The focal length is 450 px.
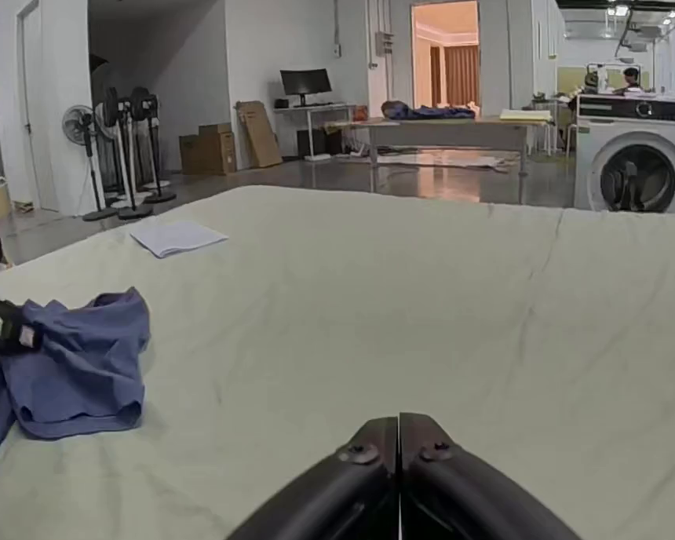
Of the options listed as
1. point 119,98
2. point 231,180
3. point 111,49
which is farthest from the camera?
point 111,49

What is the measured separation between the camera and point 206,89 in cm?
558.3

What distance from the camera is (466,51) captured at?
6.625 metres

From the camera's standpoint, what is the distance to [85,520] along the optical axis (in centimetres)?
29.0

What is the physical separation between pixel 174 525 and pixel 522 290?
0.513m

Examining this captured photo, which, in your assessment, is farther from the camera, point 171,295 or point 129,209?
point 129,209

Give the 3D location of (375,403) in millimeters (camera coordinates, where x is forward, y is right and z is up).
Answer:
(412, 34, -127)

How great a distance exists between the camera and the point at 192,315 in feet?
1.991

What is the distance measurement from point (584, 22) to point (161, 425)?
8.591 meters

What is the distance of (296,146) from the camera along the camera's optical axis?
21.172ft

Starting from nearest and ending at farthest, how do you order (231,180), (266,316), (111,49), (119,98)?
1. (266,316)
2. (119,98)
3. (231,180)
4. (111,49)

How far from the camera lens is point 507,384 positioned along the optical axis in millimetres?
411

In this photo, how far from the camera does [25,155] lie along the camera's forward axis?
14.907 ft

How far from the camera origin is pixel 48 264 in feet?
2.692

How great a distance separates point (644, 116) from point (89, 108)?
14.910ft

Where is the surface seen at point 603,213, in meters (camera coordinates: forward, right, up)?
(0.906, 0.615, 0.123)

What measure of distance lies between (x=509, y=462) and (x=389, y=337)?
0.227 m

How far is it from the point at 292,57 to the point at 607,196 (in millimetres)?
5629

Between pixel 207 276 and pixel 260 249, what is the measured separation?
142 millimetres

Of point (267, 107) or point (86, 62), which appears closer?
point (86, 62)

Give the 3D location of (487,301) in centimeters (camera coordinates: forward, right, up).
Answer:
(57.2, 19.9, -4.5)

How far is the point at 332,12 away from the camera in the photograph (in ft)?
20.883

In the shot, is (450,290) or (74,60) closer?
(450,290)
